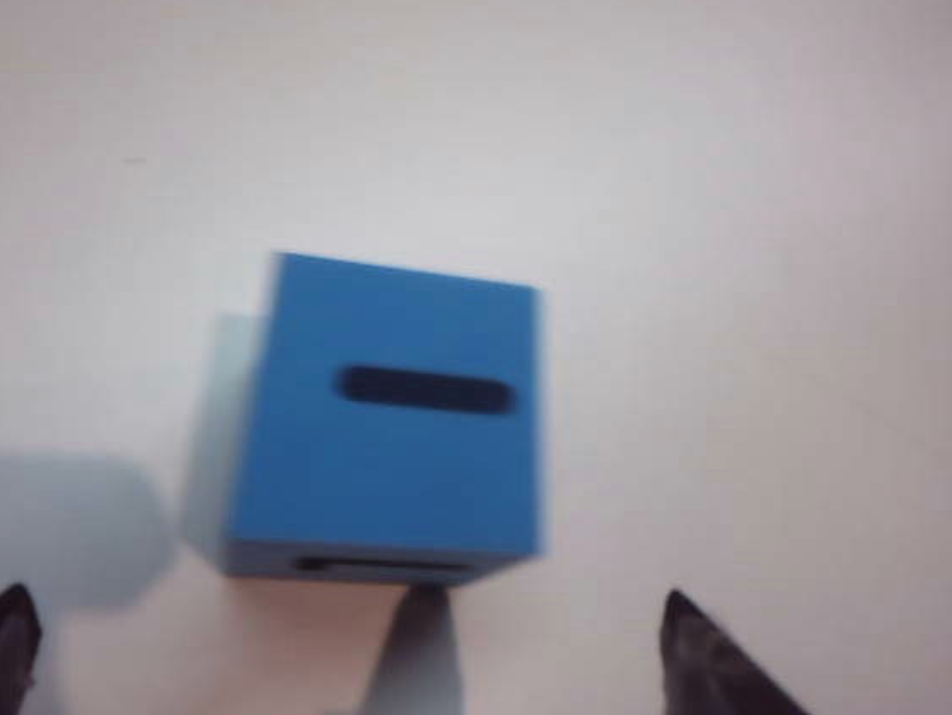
Input: How big is the sideways gap from the hand to the light blue block seen at [388, 417], and which way?
Output: 0.3 cm right.
Input: Along the approach vector, what's the offset from the TCP to the light blue block seen at [388, 417]?
A. 7.4 cm
B. 3.9 cm
C. 2.1 cm
Output: B
